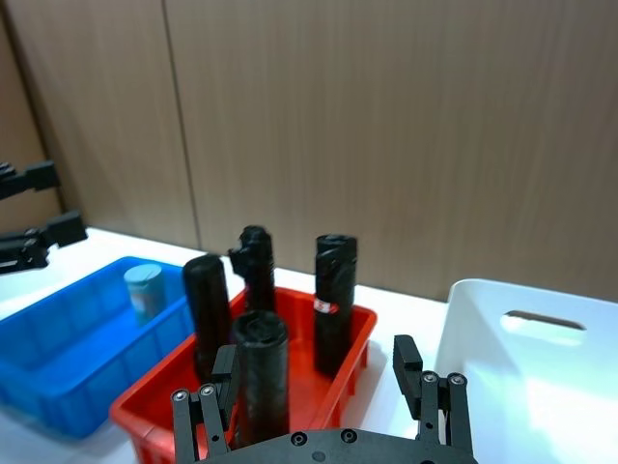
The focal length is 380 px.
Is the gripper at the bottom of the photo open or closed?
The gripper is open.
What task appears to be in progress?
A robot appears to be picking or sorting objects among several containers.
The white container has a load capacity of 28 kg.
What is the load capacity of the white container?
28 kg
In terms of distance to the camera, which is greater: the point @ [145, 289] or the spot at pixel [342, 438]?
The point @ [145, 289].
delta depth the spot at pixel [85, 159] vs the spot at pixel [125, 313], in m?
Approximately 0.232 m.
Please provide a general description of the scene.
Three open containers, one blue, one red and one white, stand on a white surface in front of a wood-grain panel. The red container holds several upright black cylindrical objects, and the blue one holds a pale blue cylindrical object. Black gripper fingers are visible at the bottom of the photo, and further black mechanical parts appear at the left edge.
